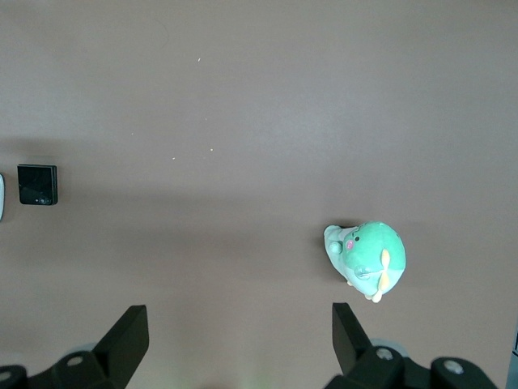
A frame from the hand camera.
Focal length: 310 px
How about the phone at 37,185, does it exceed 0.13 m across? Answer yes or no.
no
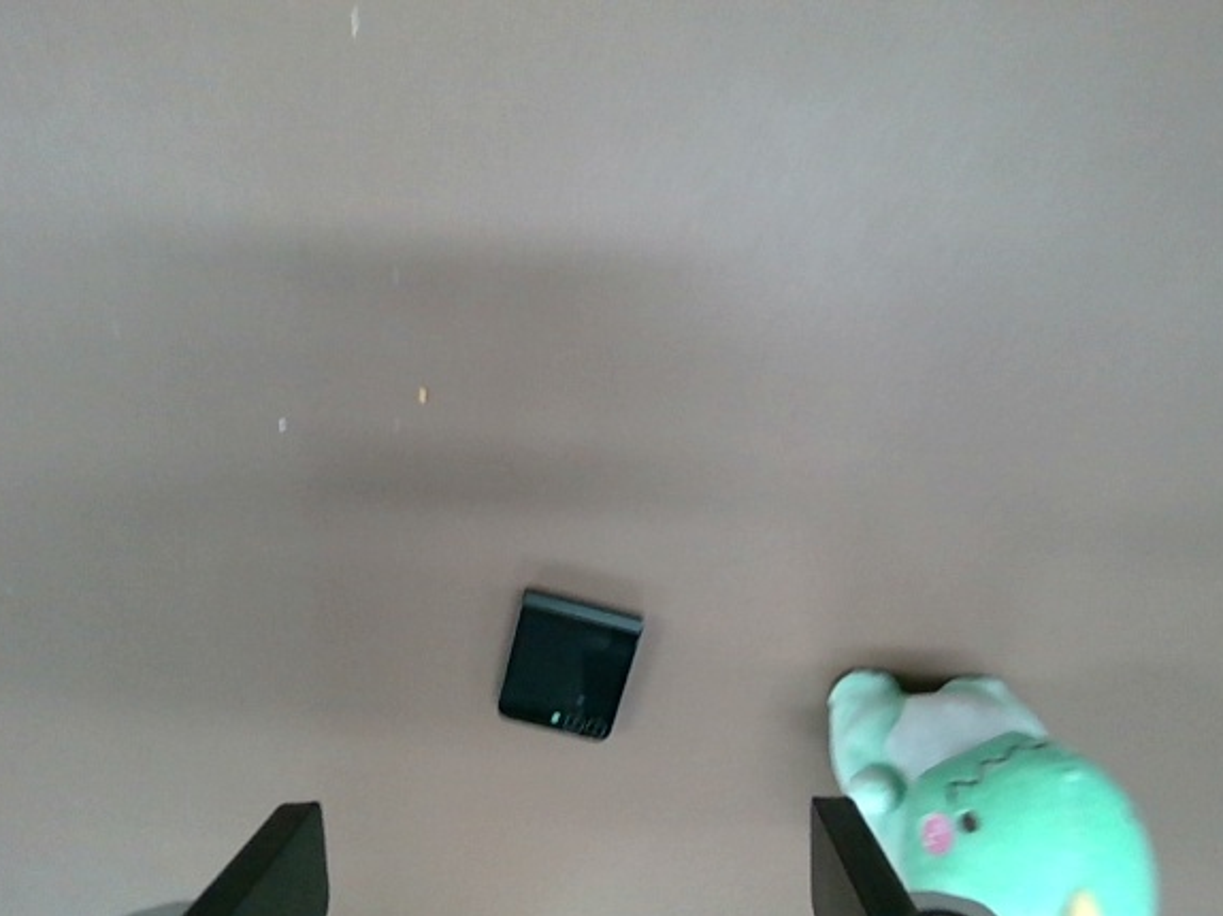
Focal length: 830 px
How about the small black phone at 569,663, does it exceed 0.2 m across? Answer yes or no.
no
